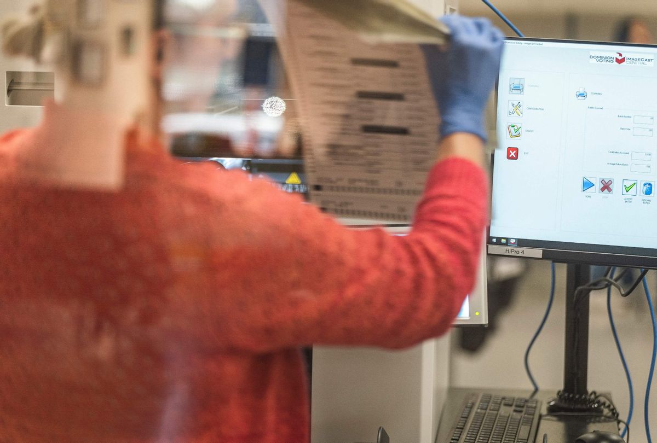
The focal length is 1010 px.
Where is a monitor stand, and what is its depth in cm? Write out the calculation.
Position in the image: (576, 348)
Opposite edges: (574, 411), (577, 264)
Apparent size = √((577 - 574)² + (411 - 264)²) = 147 px
Physical size ≈ 24.0 cm
Distance = focal length × physical size / apparent size = 1010 × 24.0 / 147 = 164.9 cm
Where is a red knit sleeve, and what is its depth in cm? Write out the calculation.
Position in the image: (343, 268)
Opposite edges: (199, 304), (479, 246)
Apparent size = √((479 - 199)² + (304 - 246)²) = 286 px
Physical size ≈ 29.7 cm
Distance = focal length × physical size / apparent size = 1010 × 29.7 / 286 = 104.9 cm
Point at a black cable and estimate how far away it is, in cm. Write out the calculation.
Position in the image: (608, 283)
Opposite edges: (575, 292), (647, 273)
Apparent size = √((647 - 575)² + (292 - 273)²) = 74 px
Physical size ≈ 12.1 cm
Distance = focal length × physical size / apparent size = 1010 × 12.1 / 74 = 165.1 cm
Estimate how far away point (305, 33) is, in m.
1.049
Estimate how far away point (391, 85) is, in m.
1.095
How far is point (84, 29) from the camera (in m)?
0.966
